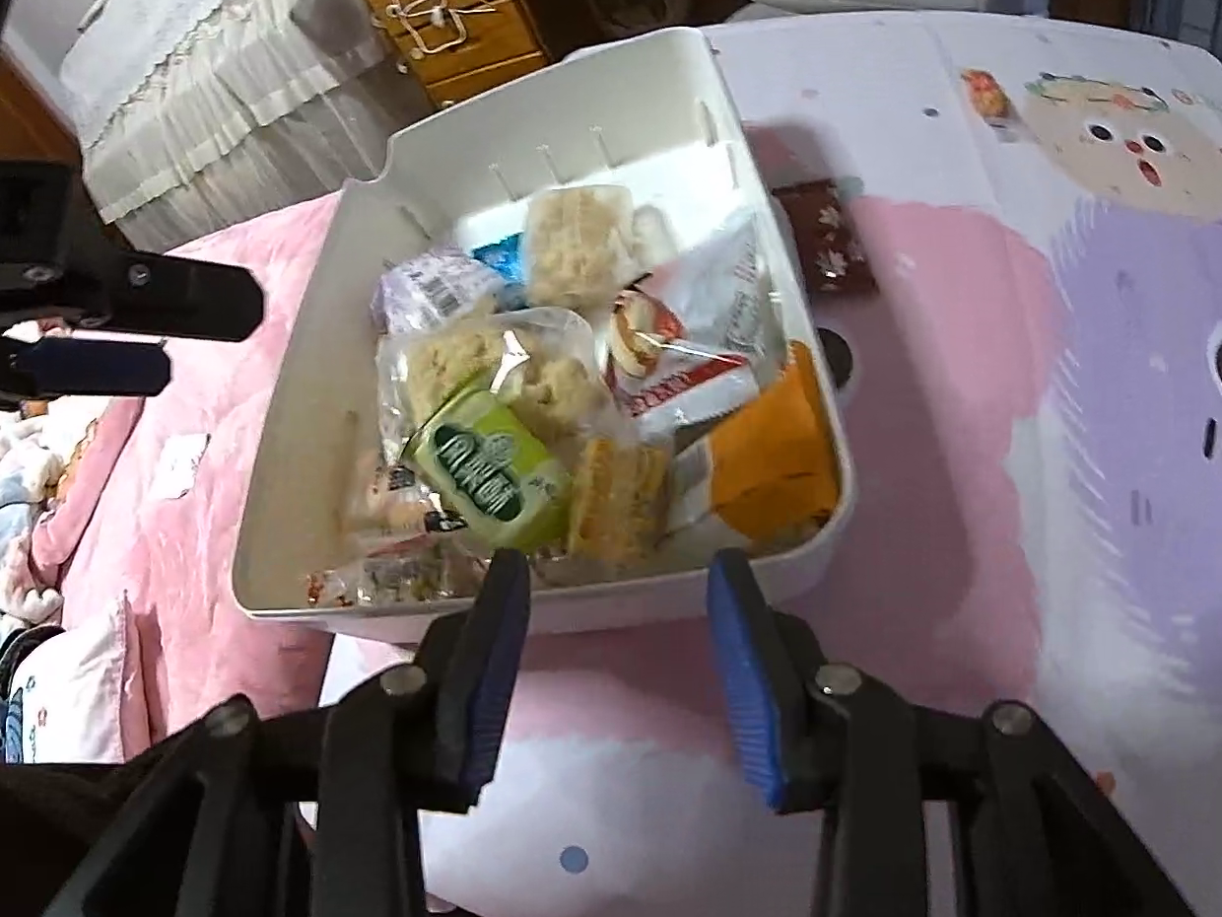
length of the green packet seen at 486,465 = 6.6 cm.
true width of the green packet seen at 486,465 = 4.0 cm.
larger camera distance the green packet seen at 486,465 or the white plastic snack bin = The white plastic snack bin.
